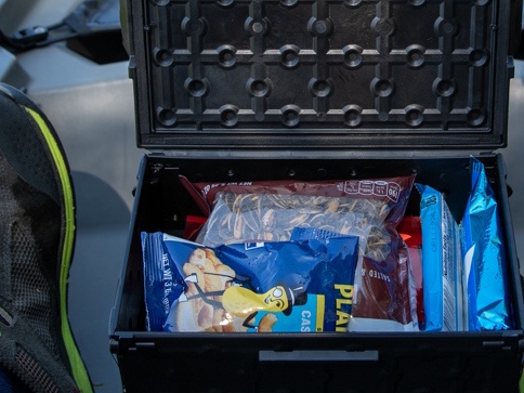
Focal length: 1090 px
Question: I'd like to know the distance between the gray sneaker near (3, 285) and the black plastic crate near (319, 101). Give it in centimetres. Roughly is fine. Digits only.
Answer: 25

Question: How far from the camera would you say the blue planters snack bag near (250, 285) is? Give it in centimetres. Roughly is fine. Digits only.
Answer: 73

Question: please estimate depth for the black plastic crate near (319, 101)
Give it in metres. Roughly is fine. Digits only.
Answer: 0.77

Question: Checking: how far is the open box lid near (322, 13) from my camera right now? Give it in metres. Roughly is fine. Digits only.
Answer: 0.76

